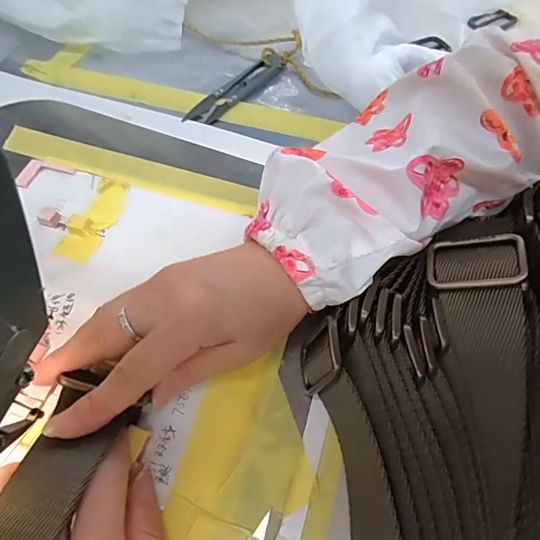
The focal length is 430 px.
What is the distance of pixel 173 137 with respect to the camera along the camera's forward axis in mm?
323

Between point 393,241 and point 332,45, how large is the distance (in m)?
0.20

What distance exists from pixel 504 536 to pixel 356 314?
10.3 cm

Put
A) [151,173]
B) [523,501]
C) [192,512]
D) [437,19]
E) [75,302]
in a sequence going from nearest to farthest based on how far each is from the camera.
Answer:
[523,501], [192,512], [75,302], [151,173], [437,19]

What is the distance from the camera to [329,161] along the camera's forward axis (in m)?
0.23

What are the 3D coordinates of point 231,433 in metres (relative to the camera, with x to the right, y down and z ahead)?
(-0.020, 0.083, 0.216)

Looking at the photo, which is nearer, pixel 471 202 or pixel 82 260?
pixel 471 202

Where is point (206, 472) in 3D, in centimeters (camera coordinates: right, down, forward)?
(-3.1, 9.8, 20.7)

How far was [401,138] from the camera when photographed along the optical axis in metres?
0.23

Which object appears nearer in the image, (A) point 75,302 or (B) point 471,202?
(B) point 471,202

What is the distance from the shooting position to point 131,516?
181 millimetres

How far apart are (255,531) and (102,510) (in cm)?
6.9

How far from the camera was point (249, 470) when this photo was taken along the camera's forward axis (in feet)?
0.68

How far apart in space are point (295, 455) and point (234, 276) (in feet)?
0.31

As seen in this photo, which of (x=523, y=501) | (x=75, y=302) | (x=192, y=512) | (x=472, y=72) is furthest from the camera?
(x=75, y=302)

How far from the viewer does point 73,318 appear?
0.814 ft

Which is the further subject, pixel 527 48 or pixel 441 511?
pixel 527 48

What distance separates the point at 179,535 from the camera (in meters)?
0.19

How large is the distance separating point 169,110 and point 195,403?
235mm

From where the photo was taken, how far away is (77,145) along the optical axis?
1.041 feet

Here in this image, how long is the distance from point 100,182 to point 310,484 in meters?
0.23

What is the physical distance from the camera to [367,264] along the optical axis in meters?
0.20

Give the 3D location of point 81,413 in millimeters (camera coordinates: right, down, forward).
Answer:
(-80, 61, 181)
